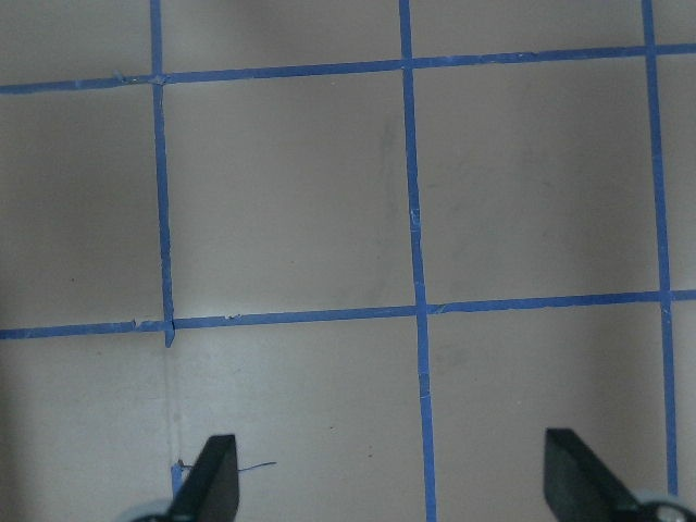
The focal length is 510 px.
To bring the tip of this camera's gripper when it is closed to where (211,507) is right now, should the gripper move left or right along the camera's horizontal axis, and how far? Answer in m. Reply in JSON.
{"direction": "left", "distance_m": 0.045}

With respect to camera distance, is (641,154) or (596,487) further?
(641,154)

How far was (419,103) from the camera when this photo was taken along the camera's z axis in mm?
490

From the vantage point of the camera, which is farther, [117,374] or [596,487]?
[117,374]

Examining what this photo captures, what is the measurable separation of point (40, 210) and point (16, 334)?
0.407 feet

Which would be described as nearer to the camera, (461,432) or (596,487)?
(596,487)

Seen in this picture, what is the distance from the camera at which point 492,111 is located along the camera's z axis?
0.49m

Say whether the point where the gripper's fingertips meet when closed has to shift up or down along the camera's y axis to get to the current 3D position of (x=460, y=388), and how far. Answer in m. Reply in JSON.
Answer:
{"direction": "down", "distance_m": 0.067}

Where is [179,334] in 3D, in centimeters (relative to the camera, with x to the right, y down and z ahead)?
(-16.6, 7.1, 49.3)

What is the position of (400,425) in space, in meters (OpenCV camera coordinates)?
(0.049, 0.160, 0.493)

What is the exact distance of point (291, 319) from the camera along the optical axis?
0.49 m

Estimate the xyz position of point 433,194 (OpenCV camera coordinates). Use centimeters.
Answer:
(8.1, -6.5, 49.1)

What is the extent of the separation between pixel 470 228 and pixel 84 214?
0.38 m

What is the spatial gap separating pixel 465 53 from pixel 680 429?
0.42 metres

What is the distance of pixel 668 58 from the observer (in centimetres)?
48.9

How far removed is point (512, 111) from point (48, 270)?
47.8 cm

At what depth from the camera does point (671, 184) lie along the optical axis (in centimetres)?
49.0

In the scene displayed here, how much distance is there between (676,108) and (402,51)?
0.892 ft

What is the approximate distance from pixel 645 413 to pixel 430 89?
1.243 feet

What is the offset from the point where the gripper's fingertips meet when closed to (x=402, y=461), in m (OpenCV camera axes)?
(0.040, 0.138, 0.333)

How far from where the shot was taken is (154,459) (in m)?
0.49

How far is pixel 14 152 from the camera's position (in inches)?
19.39

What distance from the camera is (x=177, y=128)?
1.612 feet

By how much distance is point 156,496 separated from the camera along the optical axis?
49.5 cm

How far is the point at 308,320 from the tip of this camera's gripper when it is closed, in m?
0.34
